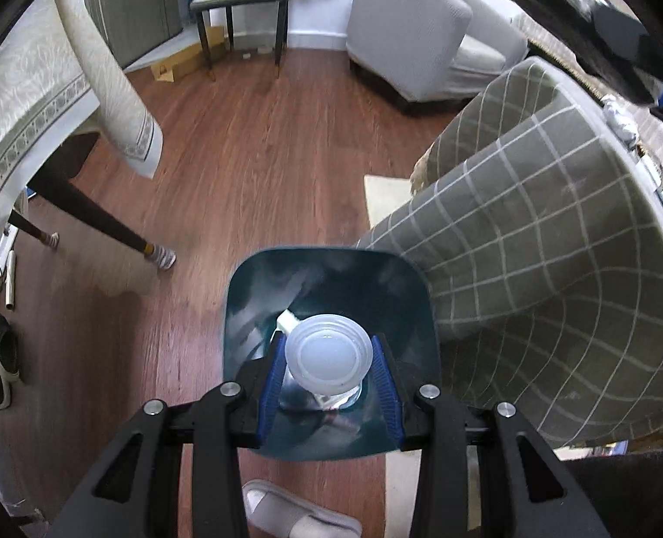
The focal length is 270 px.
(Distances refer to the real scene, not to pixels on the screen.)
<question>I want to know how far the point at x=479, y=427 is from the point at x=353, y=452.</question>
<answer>21.4 centimeters</answer>
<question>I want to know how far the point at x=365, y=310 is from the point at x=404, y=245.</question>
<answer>19.6 centimeters</answer>
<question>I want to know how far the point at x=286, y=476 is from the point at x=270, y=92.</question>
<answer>121.9 centimeters</answer>
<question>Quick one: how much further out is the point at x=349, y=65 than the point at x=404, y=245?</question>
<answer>74.1 centimeters</answer>
